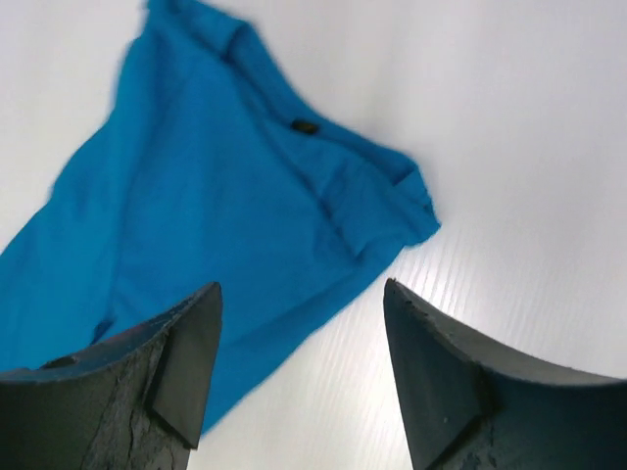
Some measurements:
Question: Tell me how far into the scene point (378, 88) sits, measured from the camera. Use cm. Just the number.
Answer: 26.9

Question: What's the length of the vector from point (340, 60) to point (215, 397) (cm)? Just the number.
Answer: 27.0

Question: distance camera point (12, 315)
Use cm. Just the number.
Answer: 31.3

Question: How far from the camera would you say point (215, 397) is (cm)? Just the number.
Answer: 29.9

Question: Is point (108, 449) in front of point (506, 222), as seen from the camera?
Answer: yes

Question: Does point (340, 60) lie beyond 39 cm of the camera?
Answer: no

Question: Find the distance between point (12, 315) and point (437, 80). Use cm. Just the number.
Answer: 38.0

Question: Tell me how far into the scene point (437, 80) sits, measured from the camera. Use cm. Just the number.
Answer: 26.4

